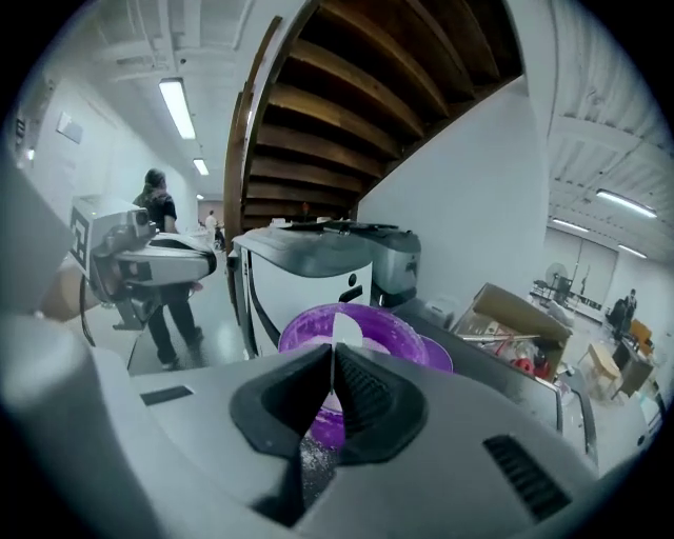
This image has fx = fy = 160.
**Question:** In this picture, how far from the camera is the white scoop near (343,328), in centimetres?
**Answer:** 12.9 centimeters

